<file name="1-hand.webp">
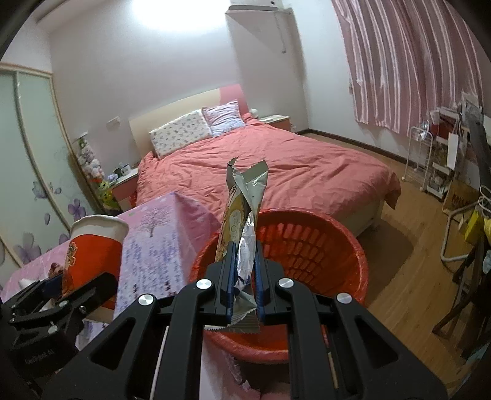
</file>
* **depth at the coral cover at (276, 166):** 110.5 cm.
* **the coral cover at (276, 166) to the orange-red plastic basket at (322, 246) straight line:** 82.0 cm.
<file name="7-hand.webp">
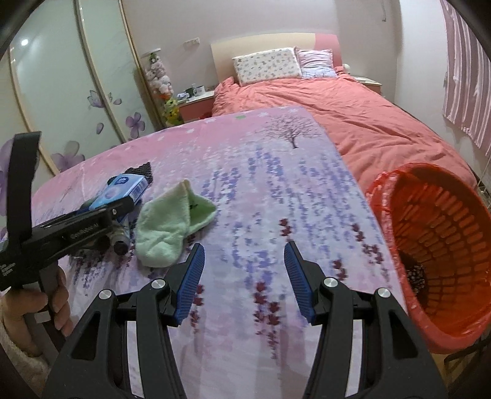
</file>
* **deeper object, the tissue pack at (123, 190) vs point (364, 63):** Point (364, 63).
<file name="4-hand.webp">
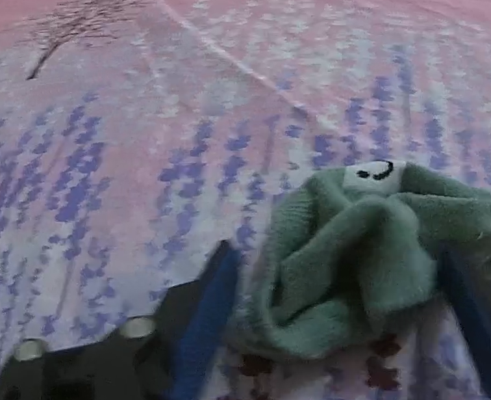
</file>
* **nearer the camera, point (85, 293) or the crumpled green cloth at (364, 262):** The crumpled green cloth at (364, 262).
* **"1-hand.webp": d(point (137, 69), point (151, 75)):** 20.1 cm.
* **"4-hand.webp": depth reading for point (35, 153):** 17.6 cm.
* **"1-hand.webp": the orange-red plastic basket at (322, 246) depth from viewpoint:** 33.8 cm.
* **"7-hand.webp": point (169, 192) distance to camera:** 17.6 cm.
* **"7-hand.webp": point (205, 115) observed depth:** 181.3 cm.
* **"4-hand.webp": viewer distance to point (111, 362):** 7.3 cm.
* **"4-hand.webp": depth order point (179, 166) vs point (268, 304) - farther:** Point (179, 166).
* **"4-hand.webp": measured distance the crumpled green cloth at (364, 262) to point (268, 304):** 2.9 cm.
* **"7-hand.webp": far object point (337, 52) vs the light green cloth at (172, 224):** Point (337, 52).
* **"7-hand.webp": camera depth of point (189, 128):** 38.5 cm.
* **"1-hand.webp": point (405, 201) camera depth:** 117.2 cm.
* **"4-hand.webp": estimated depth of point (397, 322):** 11.4 cm.
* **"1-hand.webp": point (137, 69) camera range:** 158.8 cm.
